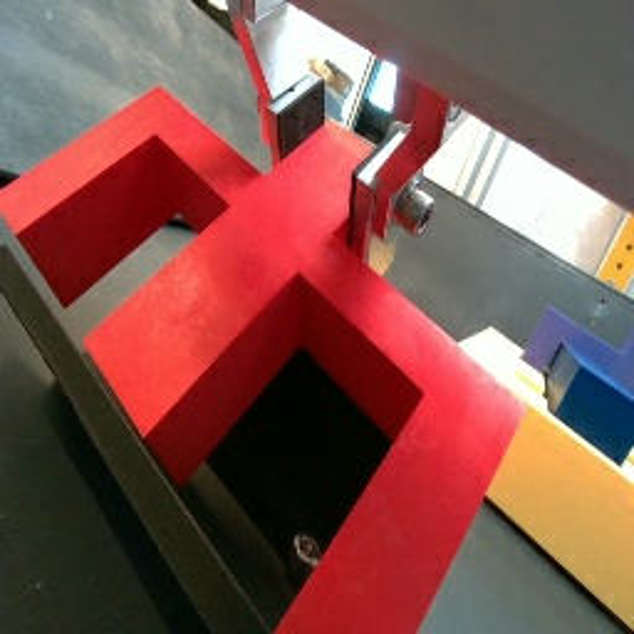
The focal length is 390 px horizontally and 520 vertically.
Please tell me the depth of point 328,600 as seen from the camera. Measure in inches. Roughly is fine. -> around 3 inches
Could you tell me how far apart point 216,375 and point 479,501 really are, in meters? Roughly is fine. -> around 0.07 meters
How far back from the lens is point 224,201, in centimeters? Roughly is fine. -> around 12 centimeters
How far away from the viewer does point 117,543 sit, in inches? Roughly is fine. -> around 4 inches
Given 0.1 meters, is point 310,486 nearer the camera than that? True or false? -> false
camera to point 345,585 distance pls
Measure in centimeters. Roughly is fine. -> around 8 centimeters
